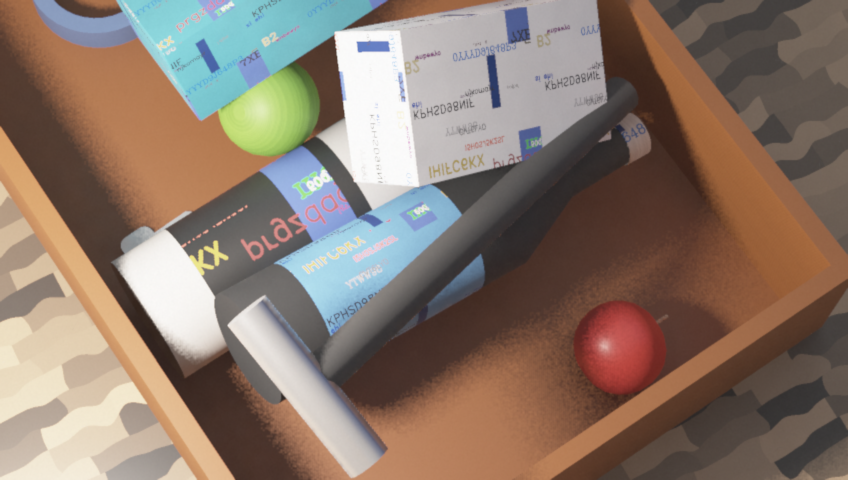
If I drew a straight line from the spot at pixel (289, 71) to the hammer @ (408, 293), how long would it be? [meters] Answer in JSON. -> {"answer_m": 0.20}
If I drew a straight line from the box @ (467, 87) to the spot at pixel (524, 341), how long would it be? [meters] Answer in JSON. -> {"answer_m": 0.21}
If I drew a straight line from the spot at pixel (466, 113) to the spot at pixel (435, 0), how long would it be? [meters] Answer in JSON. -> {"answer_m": 0.23}
